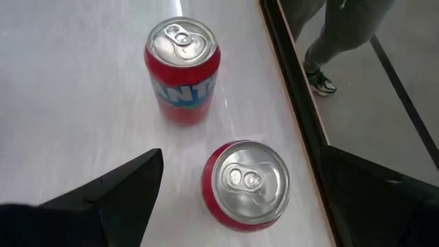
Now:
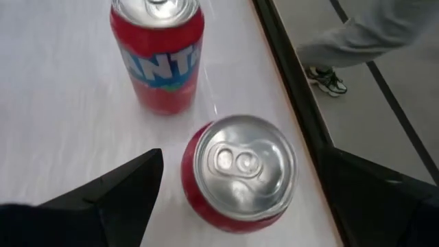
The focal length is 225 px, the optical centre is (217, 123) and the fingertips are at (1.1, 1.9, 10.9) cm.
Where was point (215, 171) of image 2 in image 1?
[227, 186]
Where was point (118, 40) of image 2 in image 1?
[150, 72]
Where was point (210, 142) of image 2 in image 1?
[224, 162]
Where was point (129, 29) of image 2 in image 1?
[160, 67]
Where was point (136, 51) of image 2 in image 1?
[164, 81]
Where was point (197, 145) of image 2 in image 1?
[214, 164]
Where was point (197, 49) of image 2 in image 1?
[214, 77]
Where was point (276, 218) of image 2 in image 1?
[273, 222]
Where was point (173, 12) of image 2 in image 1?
[196, 52]
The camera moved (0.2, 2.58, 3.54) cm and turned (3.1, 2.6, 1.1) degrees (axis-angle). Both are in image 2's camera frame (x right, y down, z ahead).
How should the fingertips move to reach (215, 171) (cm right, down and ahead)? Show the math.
In image 1: (227, 186)
Lens distortion: small
Corrected for the turn = (227, 186) rotated by (-3.1, -2.6, -1.1) degrees = (218, 199)
Disparity in y = 199 - 171 = 28 px
Pixels from centre = 199 - 123 = 76 px
Depth = (focal length × move down - pixels from centre × move ahead) / disparity = (225 × 2.58 - 76 × 3.54) / 28 = (580.5 - 269.04) / 28 = 311.46 / 28 = 11.1 cm
Right of the camera = (x - centre x) × depth / focal length = (215 - 217) × 11.1 / 225 = -0.1 cm
Down from the camera = (y - centre y) × depth / focal length = (171 - 123) × 11.1 / 225 = 2.4 cm
Offset = (right, down, depth) - fingertips = (-0.1, 2.4, 11.1) - (1.1, 1.9, 10.9) = (-1.2, 0.5, 0.2) cm
Between the fingers? yes
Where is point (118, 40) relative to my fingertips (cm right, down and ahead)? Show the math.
In image 1: (150, 72)
Lens distortion: small
Corrected for the turn = (150, 72) rotated by (-3.1, -2.6, -1.1) degrees = (139, 85)
Disparity in y = 85 - 40 = 45 px
Pixels from centre = 85 - 123 = -38 px
Depth = (focal length × move down - pixels from centre × move ahead) / disparity = (225 × 2.58 - (-38) × 3.54) / 45 = (580.5 - (-134.52)) / 45 = 715.02 / 45 = 15.9 cm
Right of the camera = (x - centre x) × depth / focal length = (118 - 217) × 15.9 / 225 = -7.0 cm
Down from the camera = (y - centre y) × depth / focal length = (40 - 123) × 15.9 / 225 = -5.9 cm
Offset = (right, down, depth) - fingertips = (-7.0, -5.9, 15.9) - (1.1, 1.9, 10.9) = (-8.1, -7.8, 5.0) cm
Between the fingers? no
